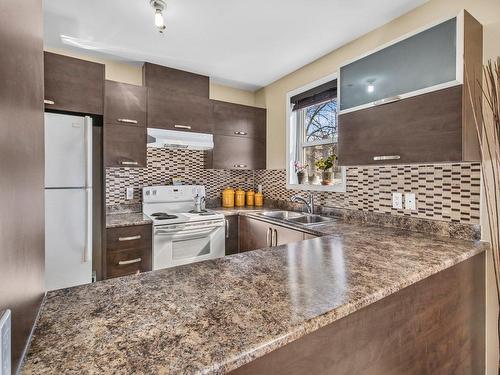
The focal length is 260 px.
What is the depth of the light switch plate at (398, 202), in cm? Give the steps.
Endpoints: (397, 192), (397, 209)
Actual span ≈ 13.2 cm
Apparent span = 209 - 192 = 17 px
Distance from the camera = focal length · actual span / apparent span = 260 · 13.2 / 17 = 201.9 cm
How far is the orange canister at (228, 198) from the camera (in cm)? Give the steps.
Endpoints: (228, 186), (227, 208)
Actual span ≈ 28.1 cm
Apparent span = √((228 - 227)² + (208 - 186)²) = 22 px
Distance from the camera = focal length · actual span / apparent span = 260 · 28.1 / 22 = 332.1 cm
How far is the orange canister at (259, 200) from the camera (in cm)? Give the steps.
Endpoints: (259, 192), (259, 207)
Actual span ≈ 20.8 cm
Apparent span = 207 - 192 = 15 px
Distance from the camera = focal length · actual span / apparent span = 260 · 20.8 / 15 = 360.5 cm
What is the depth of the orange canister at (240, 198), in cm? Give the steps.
Endpoints: (240, 188), (239, 207)
Actual span ≈ 26.4 cm
Apparent span = √((240 - 239)² + (207 - 188)²) = 19 px
Distance from the camera = focal length · actual span / apparent span = 260 · 26.4 / 19 = 361.3 cm
